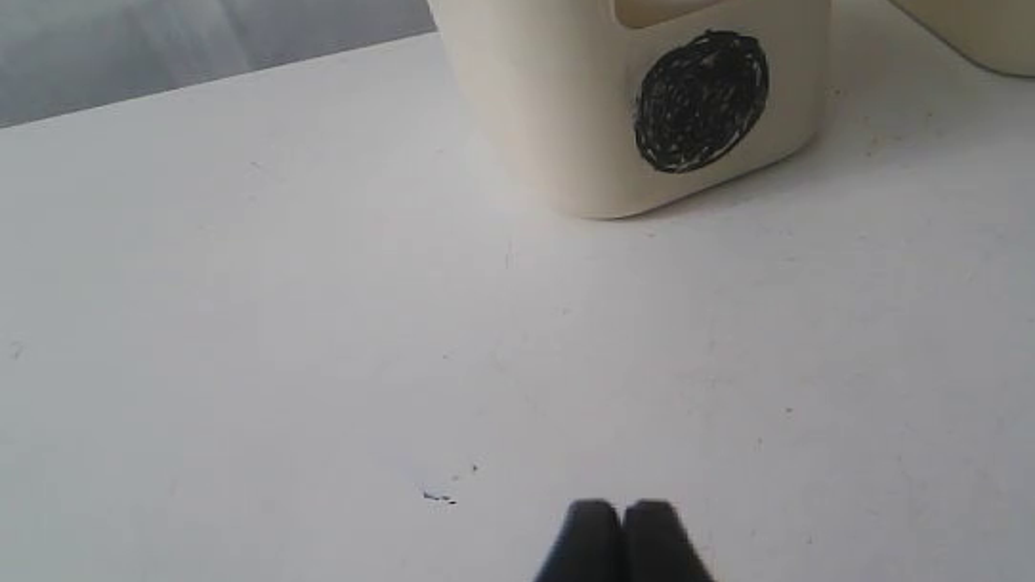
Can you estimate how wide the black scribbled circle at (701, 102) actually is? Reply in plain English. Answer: Close to 6.8 cm.
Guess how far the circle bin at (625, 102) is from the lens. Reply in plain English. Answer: I'd estimate 41.7 cm.
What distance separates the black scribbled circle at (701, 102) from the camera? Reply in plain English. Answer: 43.2 cm.
